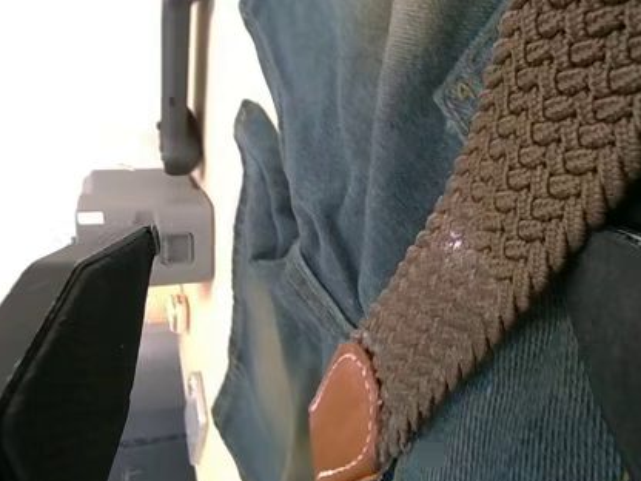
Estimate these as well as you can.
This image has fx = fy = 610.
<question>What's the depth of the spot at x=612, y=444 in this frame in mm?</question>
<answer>89</answer>
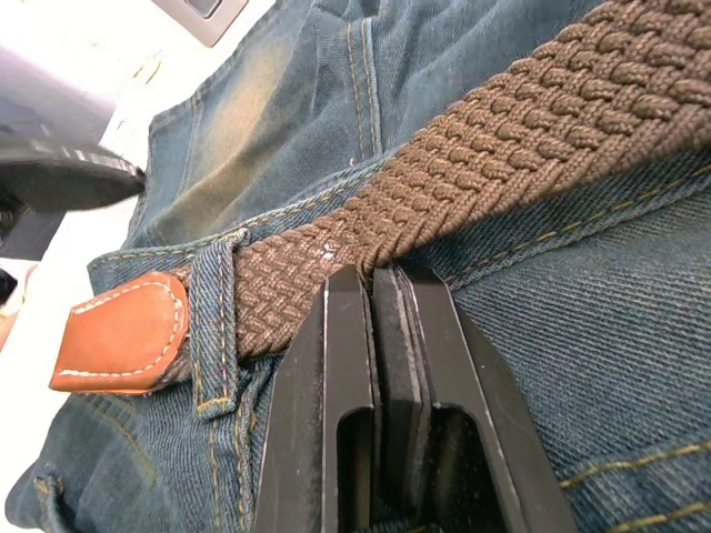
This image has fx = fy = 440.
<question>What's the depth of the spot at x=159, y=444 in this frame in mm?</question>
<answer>114</answer>
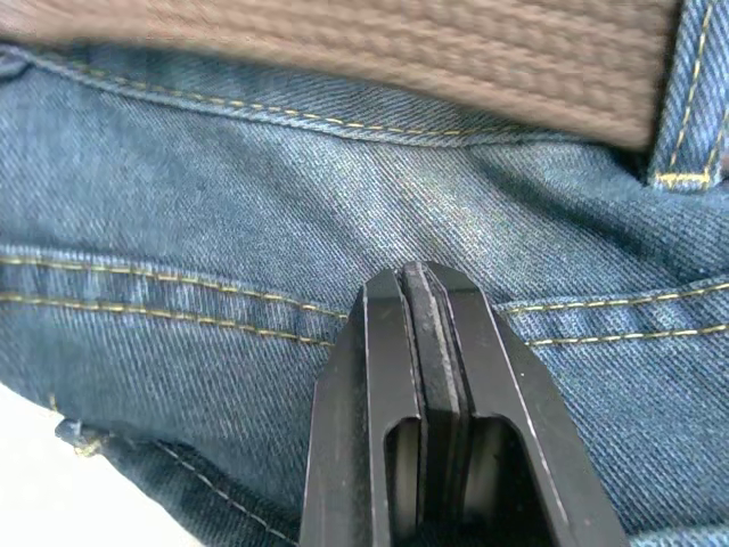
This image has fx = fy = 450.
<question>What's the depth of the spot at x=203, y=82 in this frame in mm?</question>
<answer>103</answer>
